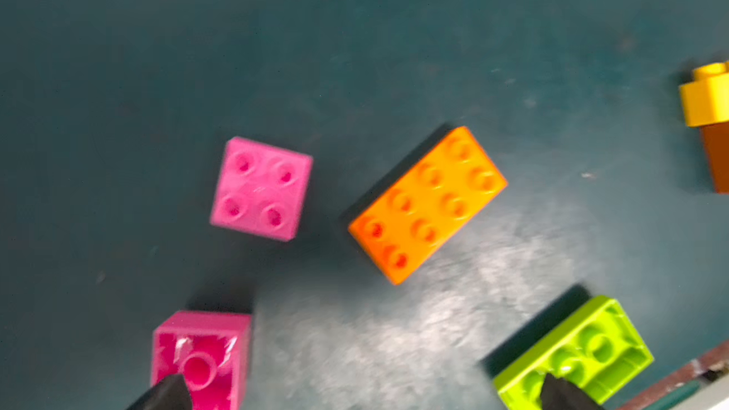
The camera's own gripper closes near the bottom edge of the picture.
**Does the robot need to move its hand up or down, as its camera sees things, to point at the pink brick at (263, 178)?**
up

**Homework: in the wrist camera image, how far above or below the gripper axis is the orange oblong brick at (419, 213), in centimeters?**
up by 0.9 cm

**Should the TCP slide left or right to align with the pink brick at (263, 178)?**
left

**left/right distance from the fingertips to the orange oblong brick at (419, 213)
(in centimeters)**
right by 2.2 cm

